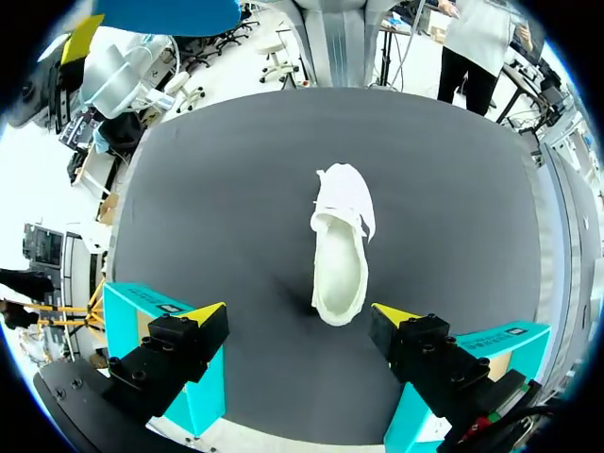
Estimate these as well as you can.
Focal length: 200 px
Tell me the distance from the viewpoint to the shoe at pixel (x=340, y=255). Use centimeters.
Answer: 28.9 centimeters
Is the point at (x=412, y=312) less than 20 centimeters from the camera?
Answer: No
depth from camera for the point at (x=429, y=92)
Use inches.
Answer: 49.4 inches
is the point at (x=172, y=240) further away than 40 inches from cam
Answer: No
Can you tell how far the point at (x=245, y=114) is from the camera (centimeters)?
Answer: 51.2 centimeters
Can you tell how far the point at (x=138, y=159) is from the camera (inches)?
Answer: 23.9 inches
